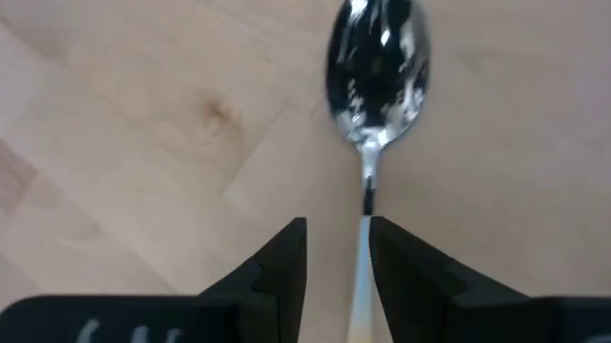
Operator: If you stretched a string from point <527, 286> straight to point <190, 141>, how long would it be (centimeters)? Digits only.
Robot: 13.2
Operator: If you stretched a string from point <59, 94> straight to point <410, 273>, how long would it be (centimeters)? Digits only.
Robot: 15.5
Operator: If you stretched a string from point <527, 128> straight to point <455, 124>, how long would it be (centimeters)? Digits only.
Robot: 2.3
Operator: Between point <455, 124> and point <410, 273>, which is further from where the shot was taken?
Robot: point <455, 124>
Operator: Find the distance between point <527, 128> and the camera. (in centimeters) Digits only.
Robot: 10.3
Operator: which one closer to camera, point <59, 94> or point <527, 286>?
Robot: point <527, 286>
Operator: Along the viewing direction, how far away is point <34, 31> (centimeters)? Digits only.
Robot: 13.6
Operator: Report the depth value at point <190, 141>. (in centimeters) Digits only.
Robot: 12.6
